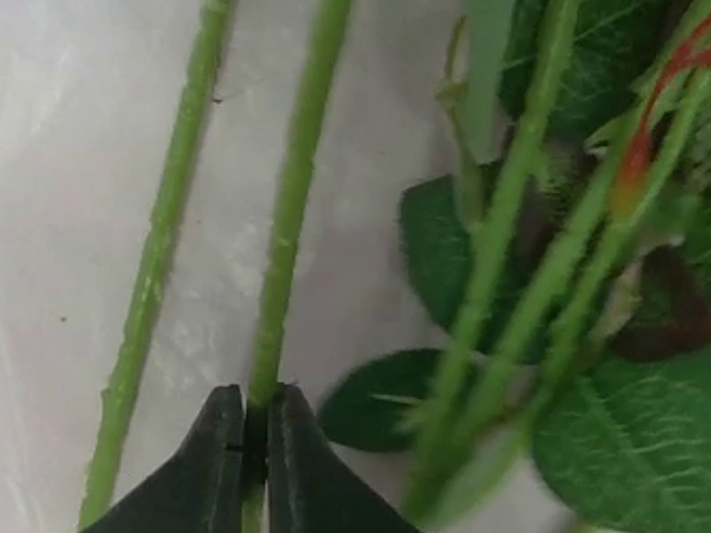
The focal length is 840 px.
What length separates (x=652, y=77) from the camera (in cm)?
12.0

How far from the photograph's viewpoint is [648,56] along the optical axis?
12.1 cm

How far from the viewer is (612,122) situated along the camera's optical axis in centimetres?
12.3

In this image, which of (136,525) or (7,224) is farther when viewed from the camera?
(7,224)

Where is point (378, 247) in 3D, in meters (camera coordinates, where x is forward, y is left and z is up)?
(0.149, -0.004, 0.003)

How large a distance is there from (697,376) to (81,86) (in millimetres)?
113

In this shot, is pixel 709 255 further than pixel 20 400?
No

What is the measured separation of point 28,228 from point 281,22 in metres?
0.063

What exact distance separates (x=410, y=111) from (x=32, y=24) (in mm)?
71

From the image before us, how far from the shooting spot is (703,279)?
12.5cm

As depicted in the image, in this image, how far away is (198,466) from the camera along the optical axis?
0.100m

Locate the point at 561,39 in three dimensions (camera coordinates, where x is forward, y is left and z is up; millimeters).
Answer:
(118, -28, 31)

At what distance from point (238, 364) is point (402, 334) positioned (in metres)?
0.032

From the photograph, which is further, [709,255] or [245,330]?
[245,330]

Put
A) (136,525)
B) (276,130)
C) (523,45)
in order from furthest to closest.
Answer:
(276,130) > (523,45) > (136,525)

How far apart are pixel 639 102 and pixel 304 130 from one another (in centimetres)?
5.3

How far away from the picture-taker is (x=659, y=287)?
125 millimetres

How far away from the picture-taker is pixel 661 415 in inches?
4.87

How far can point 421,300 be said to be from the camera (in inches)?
5.52

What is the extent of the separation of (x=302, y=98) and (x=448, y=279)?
3.9 cm

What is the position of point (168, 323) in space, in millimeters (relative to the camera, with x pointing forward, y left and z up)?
(158, 36, -11)

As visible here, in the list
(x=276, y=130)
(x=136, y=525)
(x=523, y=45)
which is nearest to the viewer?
(x=136, y=525)

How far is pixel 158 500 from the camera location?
89mm
